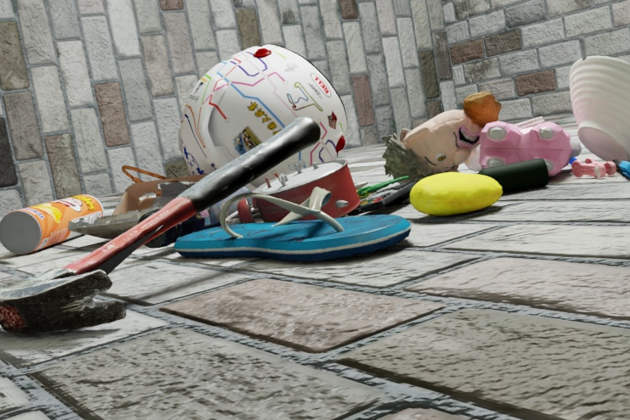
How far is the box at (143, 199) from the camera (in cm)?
102.8
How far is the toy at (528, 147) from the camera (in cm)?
98.1
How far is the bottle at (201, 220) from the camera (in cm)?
89.1
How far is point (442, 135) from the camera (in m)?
0.975
